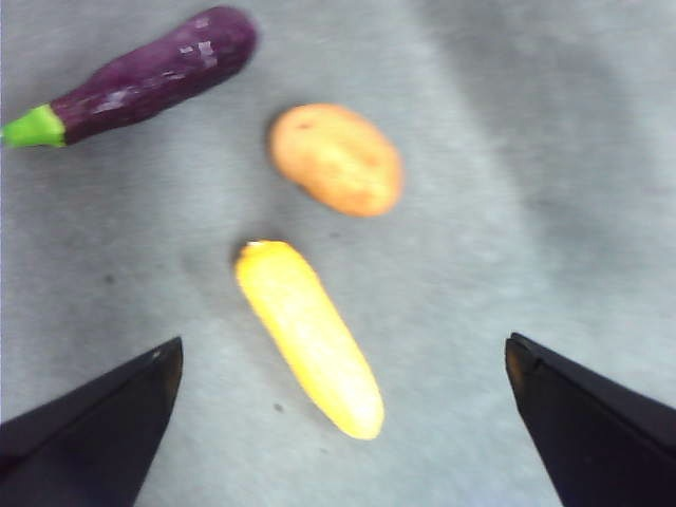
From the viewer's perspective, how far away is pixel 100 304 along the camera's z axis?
0.274m

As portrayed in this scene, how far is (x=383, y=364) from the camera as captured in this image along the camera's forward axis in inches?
13.17

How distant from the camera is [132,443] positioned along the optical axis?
0.344 ft

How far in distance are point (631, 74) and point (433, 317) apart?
0.410 meters

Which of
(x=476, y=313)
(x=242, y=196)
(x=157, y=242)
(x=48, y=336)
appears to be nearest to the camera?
(x=48, y=336)

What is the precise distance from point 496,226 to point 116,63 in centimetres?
30.5

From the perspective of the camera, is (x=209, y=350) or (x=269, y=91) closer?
(x=209, y=350)

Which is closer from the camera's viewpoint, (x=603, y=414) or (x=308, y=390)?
(x=603, y=414)

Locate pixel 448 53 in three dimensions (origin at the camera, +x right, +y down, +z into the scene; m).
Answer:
(0.093, -0.184, 0.439)

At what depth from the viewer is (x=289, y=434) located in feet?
0.974

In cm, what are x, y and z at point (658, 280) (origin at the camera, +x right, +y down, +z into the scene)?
(30.9, 2.6, 47.6)

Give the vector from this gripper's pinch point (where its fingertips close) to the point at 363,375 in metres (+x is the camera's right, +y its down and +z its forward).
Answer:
(0.011, 0.046, 0.154)

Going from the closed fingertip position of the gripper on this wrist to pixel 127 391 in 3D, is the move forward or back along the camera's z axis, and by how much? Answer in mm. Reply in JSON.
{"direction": "back", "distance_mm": 31}

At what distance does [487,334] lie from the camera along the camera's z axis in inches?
14.86

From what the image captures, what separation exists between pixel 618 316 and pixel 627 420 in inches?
16.08

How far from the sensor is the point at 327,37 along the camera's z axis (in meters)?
0.390

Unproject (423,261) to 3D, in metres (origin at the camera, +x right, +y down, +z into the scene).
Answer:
(0.060, 0.005, 0.370)

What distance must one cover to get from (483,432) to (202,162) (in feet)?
0.910

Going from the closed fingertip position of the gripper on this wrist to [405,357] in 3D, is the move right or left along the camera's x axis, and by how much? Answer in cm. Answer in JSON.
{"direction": "right", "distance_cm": 4.2}

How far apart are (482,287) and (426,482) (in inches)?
5.96

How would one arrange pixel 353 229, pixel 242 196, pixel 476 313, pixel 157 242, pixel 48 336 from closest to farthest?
pixel 48 336
pixel 157 242
pixel 242 196
pixel 353 229
pixel 476 313

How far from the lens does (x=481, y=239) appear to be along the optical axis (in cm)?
39.9

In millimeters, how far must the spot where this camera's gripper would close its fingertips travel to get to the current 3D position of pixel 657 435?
74

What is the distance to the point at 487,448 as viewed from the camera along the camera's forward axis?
352 mm

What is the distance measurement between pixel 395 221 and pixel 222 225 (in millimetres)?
132

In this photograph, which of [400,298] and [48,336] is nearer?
[48,336]

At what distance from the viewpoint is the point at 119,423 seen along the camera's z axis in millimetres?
100
